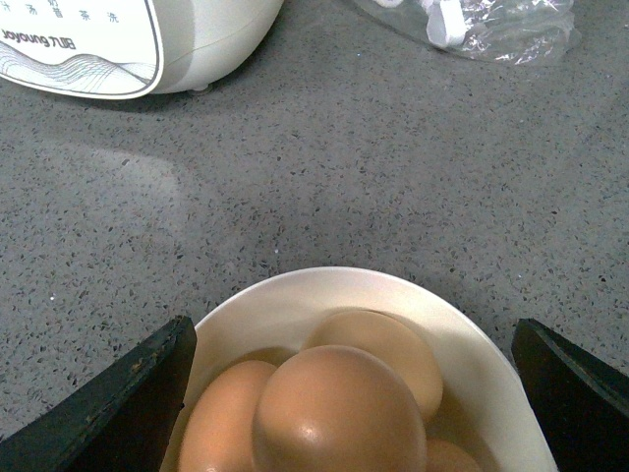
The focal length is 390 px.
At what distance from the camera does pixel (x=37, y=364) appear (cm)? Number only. 16.8
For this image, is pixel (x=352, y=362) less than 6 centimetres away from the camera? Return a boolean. false
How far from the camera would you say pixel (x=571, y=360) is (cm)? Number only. 8.1
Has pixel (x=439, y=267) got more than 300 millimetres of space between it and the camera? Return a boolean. false
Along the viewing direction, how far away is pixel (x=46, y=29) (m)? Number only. 0.205
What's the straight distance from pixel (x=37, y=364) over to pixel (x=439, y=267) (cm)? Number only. 18.8
